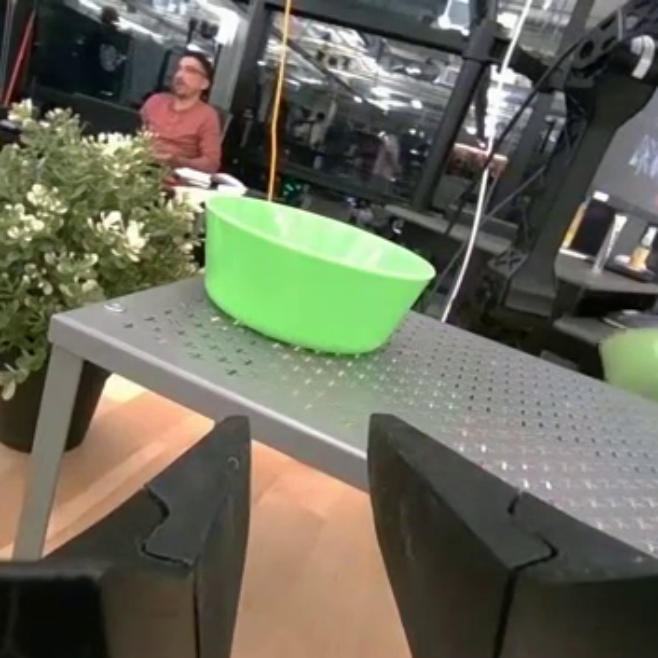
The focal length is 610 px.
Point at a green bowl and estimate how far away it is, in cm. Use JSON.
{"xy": [315, 282], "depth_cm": 26.4}
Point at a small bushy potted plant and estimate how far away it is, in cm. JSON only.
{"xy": [49, 232], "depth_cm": 31.4}
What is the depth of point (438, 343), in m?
0.342
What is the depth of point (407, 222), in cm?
128.3
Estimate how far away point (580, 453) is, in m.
0.252
